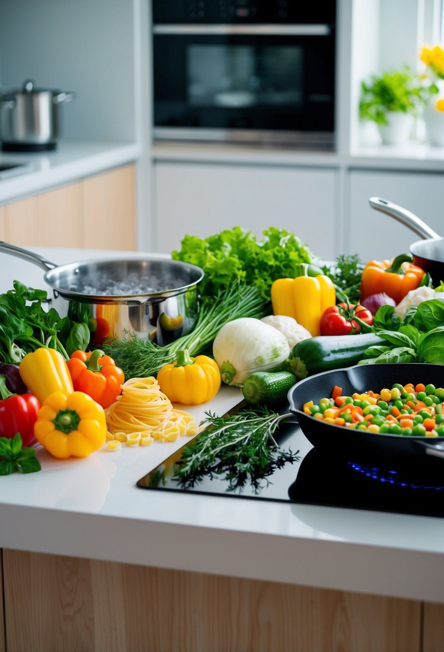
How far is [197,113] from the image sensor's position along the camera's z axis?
371 cm

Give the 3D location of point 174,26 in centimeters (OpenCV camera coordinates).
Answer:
(-21, -134, 362)

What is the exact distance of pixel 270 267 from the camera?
1575 mm

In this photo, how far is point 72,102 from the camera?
381 centimetres

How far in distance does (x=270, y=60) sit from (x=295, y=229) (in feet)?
2.47

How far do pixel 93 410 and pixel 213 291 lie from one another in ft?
1.98

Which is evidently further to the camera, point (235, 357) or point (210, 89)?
point (210, 89)

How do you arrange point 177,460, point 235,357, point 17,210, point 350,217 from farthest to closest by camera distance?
point 350,217, point 17,210, point 235,357, point 177,460

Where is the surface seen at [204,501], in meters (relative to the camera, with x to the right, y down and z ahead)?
(-0.02, 0.19, 0.89)

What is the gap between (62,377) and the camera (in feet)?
3.60

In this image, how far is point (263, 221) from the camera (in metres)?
3.59

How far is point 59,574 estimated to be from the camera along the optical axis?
37.3 inches

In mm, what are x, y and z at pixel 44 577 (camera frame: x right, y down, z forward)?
(-210, 298, 953)

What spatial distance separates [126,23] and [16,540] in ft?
10.3

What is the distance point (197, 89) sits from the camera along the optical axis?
3.69 m

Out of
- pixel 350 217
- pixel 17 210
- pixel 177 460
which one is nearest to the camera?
pixel 177 460

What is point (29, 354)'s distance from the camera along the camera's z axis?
1.10 meters

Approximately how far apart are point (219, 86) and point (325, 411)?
9.68 ft

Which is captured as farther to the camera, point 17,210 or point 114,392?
point 17,210

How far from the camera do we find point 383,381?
3.59 ft

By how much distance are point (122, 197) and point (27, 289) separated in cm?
245

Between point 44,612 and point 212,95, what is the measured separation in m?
3.05

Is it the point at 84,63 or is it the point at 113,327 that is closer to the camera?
the point at 113,327
